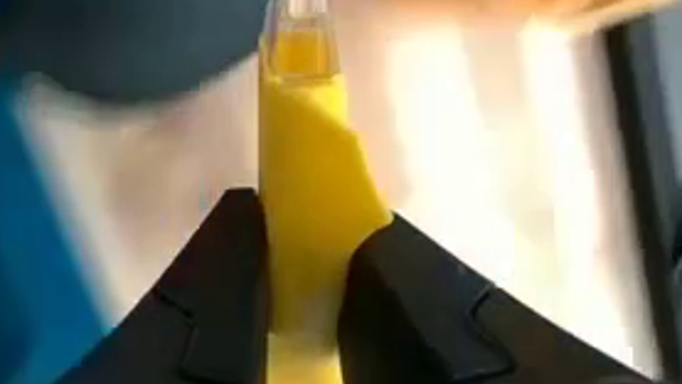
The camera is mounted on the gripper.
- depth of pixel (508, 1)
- 28.1 cm
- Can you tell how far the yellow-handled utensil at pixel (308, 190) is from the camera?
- 9.2 cm
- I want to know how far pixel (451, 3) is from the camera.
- 30.3 cm
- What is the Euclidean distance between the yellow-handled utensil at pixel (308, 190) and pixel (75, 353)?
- 20.8 cm
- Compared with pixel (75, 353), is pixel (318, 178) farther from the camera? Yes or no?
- no
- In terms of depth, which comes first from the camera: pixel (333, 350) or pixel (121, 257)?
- pixel (333, 350)
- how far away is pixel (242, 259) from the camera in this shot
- 8.3 cm
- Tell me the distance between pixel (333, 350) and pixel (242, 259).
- 2.3 cm
